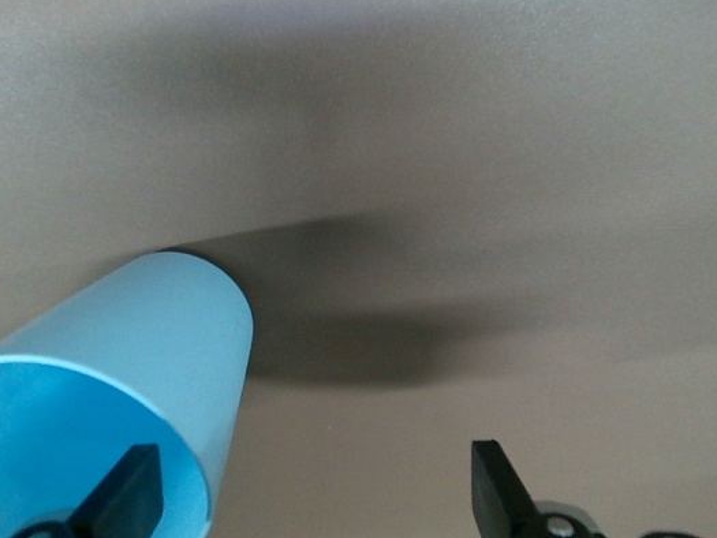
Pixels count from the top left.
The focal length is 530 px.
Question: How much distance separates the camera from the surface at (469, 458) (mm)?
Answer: 234 mm.

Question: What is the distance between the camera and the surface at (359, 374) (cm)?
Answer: 21.9 cm.

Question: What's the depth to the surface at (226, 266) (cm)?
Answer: 20.1 cm.

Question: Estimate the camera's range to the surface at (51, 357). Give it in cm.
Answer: 12.7 cm.

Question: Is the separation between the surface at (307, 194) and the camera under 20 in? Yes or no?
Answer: Yes.

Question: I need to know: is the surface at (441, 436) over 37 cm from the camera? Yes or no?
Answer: No.

